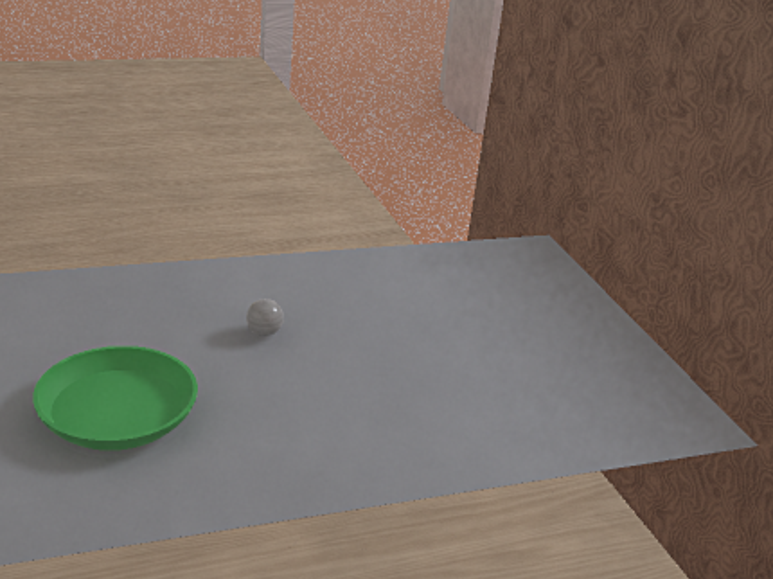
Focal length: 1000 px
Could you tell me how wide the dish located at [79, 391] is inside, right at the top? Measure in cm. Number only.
9.3
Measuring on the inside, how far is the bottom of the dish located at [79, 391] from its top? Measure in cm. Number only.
1.3
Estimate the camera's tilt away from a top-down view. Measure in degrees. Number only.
60
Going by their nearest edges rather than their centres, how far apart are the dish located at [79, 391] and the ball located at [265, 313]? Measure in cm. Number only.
6.8
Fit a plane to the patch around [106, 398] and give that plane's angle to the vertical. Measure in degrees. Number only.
90
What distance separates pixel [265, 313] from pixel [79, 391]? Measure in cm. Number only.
13.6
